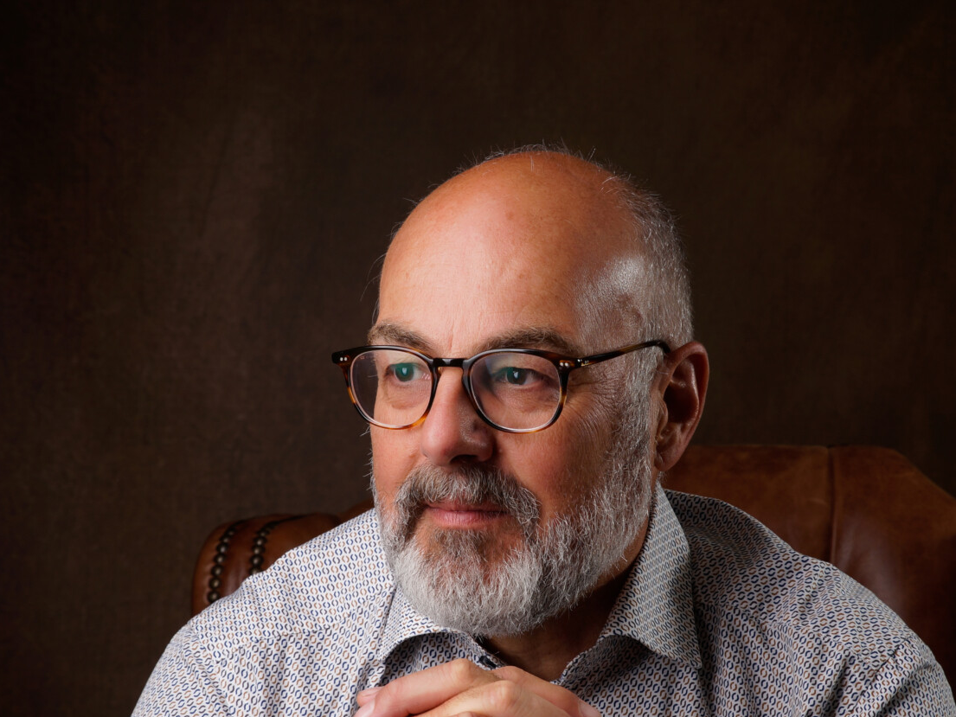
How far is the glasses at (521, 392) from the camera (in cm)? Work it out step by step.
Edges: (330, 357), (670, 348)
Physical size ~ 18.2 cm
Size in pixels = sqrt((670 - 330)**2 + (357 - 348)**2) = 340 px
Focal length ~ 2770 px
Depth = focal length * physical size / size in pixels = 2770 * 18.2 / 340 = 148.3 cm
